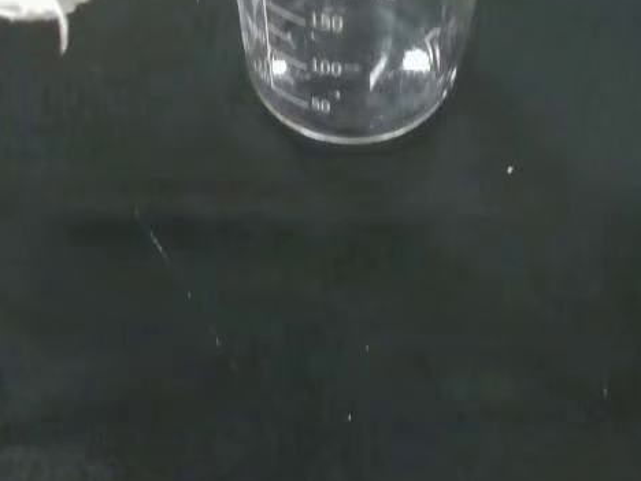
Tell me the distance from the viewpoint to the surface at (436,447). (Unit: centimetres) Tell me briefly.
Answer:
The camera is separated from the surface at (436,447) by 20.4 cm.
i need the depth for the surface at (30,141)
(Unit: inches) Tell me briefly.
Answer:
The distance from the camera to the surface at (30,141) is 9.5 in.
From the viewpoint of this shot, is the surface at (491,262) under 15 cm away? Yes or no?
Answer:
no
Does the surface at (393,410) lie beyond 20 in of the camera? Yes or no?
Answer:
no
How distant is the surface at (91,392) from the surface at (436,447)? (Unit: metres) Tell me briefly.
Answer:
The surface at (436,447) and the surface at (91,392) are 0.086 m apart.
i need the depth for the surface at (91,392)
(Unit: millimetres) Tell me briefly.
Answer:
The surface at (91,392) lies at roughly 209 mm from the camera.
